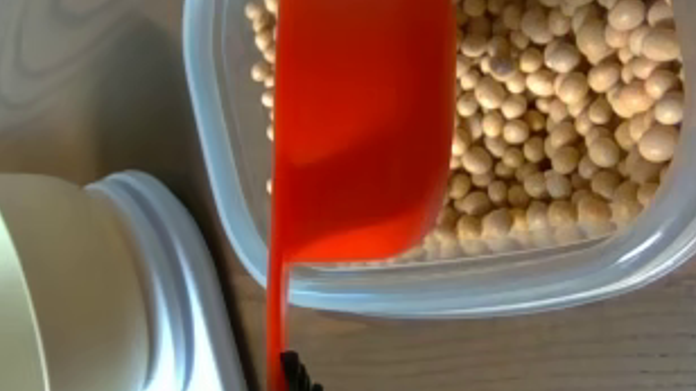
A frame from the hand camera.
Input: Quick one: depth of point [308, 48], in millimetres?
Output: 108 mm.
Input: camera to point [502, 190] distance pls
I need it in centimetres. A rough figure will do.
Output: 18 cm.
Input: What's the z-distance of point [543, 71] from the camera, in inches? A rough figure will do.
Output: 7 in.
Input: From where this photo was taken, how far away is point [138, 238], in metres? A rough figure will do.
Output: 0.37 m.
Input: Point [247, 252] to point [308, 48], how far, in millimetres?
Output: 130 mm.
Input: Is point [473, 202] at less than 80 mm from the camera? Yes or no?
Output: No.
